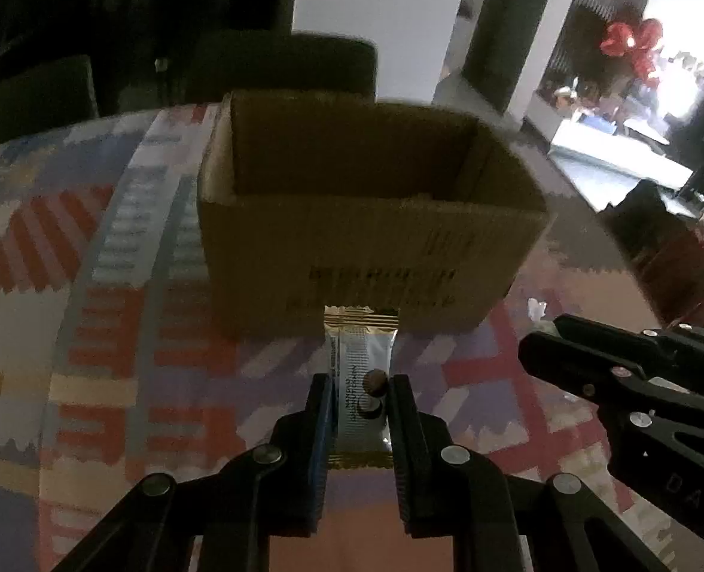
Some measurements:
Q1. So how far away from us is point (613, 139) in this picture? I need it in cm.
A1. 196.9 cm

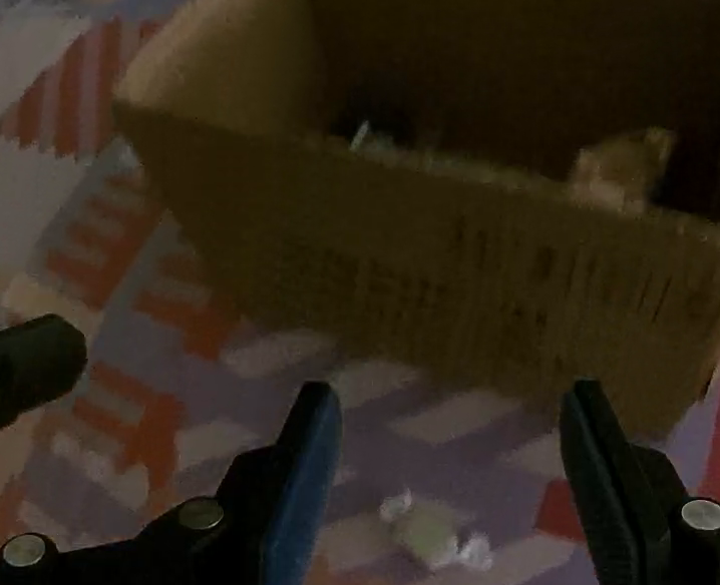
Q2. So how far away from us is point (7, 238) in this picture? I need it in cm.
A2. 40.9 cm

